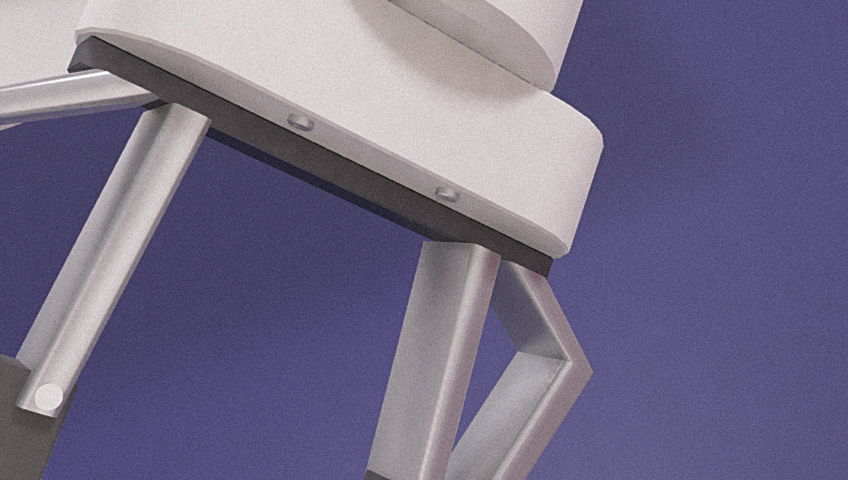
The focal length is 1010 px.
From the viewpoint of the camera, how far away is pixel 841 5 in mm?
1615

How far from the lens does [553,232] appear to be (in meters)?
0.21

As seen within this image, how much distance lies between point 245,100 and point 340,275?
1213mm

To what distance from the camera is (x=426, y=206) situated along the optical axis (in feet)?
0.70

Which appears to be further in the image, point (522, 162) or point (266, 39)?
point (522, 162)

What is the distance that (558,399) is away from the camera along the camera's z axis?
0.23m

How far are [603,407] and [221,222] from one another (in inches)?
23.07

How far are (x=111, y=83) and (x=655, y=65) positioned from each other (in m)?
1.47

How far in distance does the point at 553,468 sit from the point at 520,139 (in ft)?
3.66

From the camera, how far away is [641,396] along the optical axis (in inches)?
51.61

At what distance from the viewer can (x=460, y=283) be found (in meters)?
0.21

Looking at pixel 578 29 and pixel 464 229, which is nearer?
pixel 464 229

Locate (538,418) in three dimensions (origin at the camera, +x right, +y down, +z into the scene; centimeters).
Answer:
(2.5, 3.9, 22.2)

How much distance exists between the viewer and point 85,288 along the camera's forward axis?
17.2 cm

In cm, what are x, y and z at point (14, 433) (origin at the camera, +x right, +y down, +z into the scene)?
(-6.9, 3.2, 17.0)

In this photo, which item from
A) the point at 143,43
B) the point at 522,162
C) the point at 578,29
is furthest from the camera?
the point at 578,29

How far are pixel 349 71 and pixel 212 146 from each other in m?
1.35

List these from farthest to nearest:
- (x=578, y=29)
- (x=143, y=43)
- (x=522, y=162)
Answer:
(x=578, y=29)
(x=522, y=162)
(x=143, y=43)

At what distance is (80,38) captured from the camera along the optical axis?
0.18 m

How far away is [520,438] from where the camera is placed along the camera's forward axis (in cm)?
22.0

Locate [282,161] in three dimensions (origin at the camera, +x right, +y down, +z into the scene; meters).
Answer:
(-0.028, -0.015, 0.198)

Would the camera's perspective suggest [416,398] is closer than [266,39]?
No

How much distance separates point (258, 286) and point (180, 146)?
4.011 ft
